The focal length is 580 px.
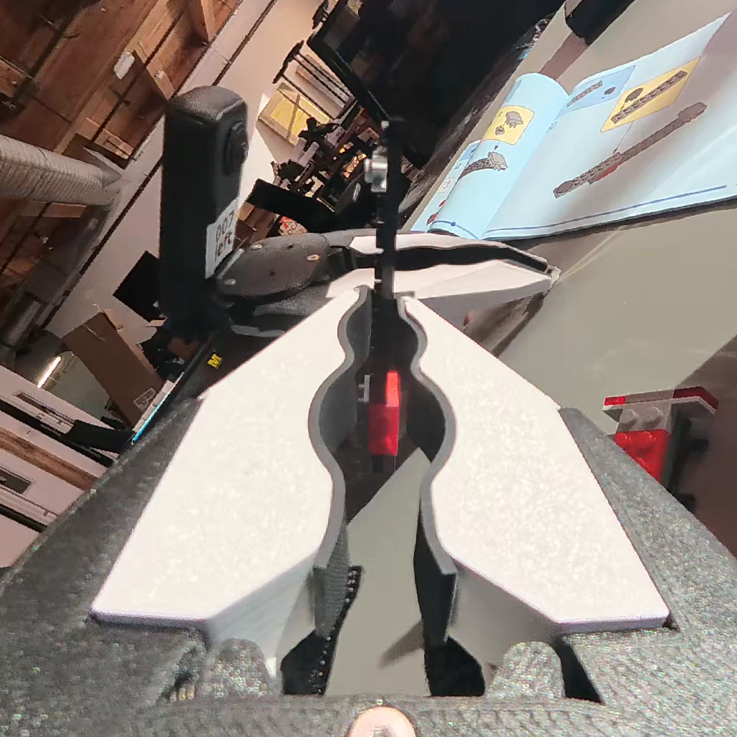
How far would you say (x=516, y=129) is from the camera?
0.376 metres

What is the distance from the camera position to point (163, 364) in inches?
107.29

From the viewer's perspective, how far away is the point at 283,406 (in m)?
0.096

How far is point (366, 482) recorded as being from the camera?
0.318 m

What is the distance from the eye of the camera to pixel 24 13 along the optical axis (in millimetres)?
4713

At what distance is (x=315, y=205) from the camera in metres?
3.477

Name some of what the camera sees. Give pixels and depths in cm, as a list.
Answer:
- red brick (384,413): 15.6 cm
- long black plate assembly (387,255): 14.2 cm

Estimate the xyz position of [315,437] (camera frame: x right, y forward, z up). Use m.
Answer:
(-0.008, 0.090, -0.010)

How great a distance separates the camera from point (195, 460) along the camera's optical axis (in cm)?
8.5

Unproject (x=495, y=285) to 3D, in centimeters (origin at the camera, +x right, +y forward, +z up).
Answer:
(5.7, 25.6, 3.8)

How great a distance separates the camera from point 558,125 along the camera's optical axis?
35.7 centimetres
